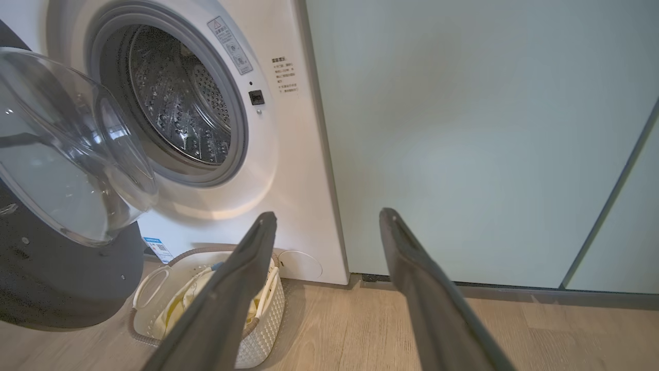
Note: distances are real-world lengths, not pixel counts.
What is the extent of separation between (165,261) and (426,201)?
2.570 ft

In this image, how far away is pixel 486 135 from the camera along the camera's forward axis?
338 mm

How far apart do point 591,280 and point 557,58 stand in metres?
0.42

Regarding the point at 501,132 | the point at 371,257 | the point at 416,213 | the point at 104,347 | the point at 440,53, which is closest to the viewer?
the point at 440,53

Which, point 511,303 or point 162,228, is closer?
point 511,303

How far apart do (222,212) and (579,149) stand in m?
0.64

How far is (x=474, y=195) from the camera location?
15.55 inches

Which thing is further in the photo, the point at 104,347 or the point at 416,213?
the point at 104,347

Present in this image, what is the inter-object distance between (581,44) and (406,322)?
1.792ft

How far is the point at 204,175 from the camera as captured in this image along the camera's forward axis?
531 mm

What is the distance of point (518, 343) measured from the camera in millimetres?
478

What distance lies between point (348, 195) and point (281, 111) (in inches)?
7.06

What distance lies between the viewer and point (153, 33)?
0.46m

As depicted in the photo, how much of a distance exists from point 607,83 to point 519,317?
1.554ft

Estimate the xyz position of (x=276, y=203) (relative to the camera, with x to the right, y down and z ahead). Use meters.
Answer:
(-0.103, 0.037, 0.501)

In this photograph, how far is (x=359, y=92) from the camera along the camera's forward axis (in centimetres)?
34.3

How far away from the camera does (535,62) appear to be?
28.0 centimetres

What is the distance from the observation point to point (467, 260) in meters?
0.48

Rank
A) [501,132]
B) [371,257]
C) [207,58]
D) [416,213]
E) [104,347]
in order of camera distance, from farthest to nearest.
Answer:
[104,347]
[371,257]
[416,213]
[207,58]
[501,132]

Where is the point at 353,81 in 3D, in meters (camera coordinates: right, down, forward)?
(0.034, -0.139, 0.338)

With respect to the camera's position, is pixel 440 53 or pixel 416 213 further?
pixel 416 213

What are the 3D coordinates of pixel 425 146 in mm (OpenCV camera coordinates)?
(141, -57, 366)

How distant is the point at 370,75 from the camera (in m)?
0.33
